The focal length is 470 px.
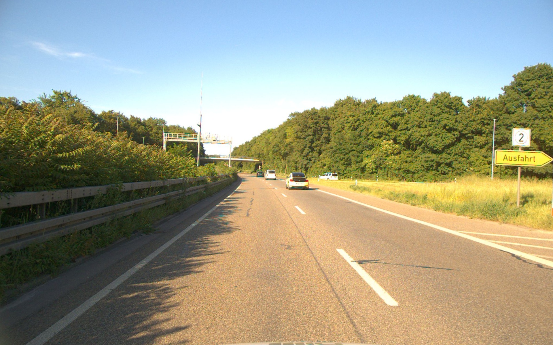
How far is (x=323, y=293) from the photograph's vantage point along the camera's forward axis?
6056 millimetres

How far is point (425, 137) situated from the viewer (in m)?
75.0

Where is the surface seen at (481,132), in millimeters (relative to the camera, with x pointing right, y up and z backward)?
(33276, 5841, -77251)

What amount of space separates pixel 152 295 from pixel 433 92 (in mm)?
77921

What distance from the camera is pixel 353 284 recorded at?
649 centimetres

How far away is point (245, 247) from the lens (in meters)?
9.36

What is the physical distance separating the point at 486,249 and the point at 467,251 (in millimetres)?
431

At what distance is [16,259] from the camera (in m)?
6.00

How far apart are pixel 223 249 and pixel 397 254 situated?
3416 mm

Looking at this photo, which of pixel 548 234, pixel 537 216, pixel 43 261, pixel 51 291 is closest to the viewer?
pixel 51 291

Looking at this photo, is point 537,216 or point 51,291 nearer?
point 51,291

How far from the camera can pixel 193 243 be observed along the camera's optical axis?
9.96 m

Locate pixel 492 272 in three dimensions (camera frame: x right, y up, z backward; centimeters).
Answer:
(339, -158, -747)

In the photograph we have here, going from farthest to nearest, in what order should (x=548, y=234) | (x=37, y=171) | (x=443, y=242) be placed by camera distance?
(x=548, y=234) > (x=443, y=242) > (x=37, y=171)

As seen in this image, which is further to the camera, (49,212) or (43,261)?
(49,212)

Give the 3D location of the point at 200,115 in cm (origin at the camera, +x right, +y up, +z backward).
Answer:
(-599, 380, -3438)

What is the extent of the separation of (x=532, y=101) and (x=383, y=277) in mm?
69135

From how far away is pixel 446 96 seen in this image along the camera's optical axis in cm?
7461

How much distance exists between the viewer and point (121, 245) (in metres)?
9.74

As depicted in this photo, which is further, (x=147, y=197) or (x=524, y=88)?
(x=524, y=88)

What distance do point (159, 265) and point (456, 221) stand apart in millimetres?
10895

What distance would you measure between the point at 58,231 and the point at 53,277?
1.06 metres

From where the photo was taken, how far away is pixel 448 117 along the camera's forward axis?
239ft
